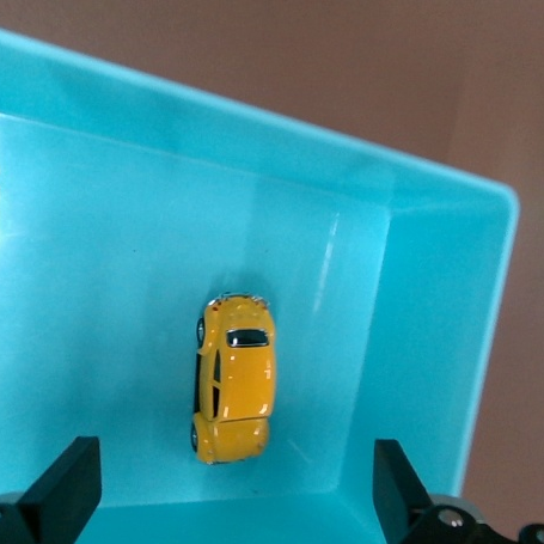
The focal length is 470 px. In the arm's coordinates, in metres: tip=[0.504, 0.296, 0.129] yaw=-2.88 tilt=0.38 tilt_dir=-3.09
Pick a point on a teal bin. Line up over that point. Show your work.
Teal bin: at (74, 199)
Spot straight below the gripper: (178, 351)
Offset right in the picture ≈ -0.049 m
Offset up in the picture ≈ 0.089 m
Picture right, in the arm's axes = (cos(yaw), sin(yaw)) = (cos(-2.88), sin(-2.88)) = (-0.966, -0.259)
Picture up, in the arm's axes = (-sin(yaw), cos(yaw)) = (0.259, -0.966)
Move = offset right · picture right + offset up · picture up = -0.049 · (-0.966, -0.259) + 0.089 · (0.259, -0.966) = (0.070, -0.073) m
Goal = tip + move = (0.504, 0.296) + (0.070, -0.073) = (0.574, 0.223) m
Length of the move = √(0.070² + (-0.073)²) = 0.101 m
Already lined up (within 0.02 m)? 0.101 ≥ 0.02, so no
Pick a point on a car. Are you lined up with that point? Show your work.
Car: at (236, 366)
Spot straight below the gripper: (178, 351)
Offset right in the picture ≈ 0.024 m
Offset up in the picture ≈ 0.000 m
Picture right, in the arm's axes = (cos(yaw), sin(yaw)) = (cos(-2.88), sin(-2.88)) = (-0.966, -0.259)
Picture up, in the arm's axes = (-sin(yaw), cos(yaw)) = (0.259, -0.966)
Move = offset right · picture right + offset up · picture up = 0.024 · (-0.966, -0.259) + 0.000 · (0.259, -0.966) = (-0.023, -0.006) m
Goal = tip + move = (0.504, 0.296) + (-0.023, -0.006) = (0.481, 0.290) m
Length of the move = √((-0.023)² + (-0.006)²) = 0.024 m
Lined up (within 0.02 m)? 0.024 ≥ 0.02, so no
